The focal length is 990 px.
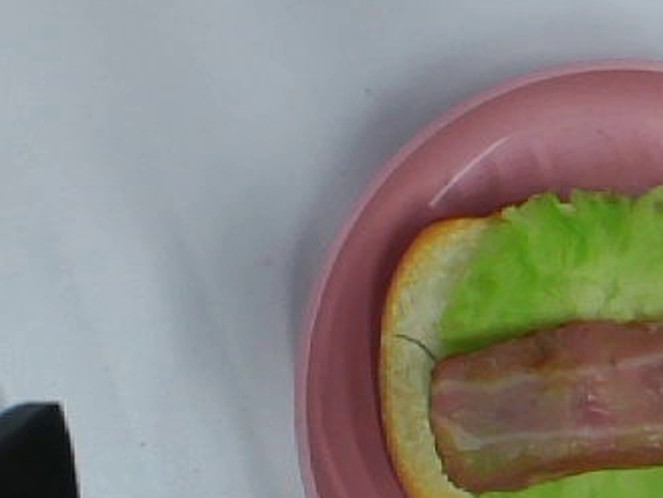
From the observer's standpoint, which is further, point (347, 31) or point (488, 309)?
point (347, 31)

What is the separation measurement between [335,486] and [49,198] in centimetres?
12.4

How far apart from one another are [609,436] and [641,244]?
59 mm

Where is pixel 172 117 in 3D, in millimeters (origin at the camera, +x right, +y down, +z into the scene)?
(-50, -42, 322)

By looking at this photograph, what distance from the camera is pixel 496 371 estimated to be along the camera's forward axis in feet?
0.942

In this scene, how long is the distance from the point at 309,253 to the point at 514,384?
79mm

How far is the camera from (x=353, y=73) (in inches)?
12.78

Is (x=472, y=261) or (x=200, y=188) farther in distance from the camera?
(x=200, y=188)

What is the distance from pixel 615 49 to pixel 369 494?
16.7 cm

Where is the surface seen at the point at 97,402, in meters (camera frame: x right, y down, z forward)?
(-0.070, 0.046, 0.317)

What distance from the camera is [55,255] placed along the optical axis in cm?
31.9

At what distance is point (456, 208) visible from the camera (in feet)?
1.027

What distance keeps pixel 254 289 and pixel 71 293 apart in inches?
2.17

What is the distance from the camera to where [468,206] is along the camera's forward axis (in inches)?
12.37

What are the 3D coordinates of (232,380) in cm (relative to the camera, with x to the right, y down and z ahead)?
(-3.0, 4.1, 31.9)

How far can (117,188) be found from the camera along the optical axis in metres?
0.320

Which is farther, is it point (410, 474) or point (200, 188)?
point (200, 188)

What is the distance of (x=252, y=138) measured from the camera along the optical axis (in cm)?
32.2

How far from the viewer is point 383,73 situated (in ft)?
1.066

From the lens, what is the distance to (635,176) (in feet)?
1.044

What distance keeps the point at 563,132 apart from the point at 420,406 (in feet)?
0.325
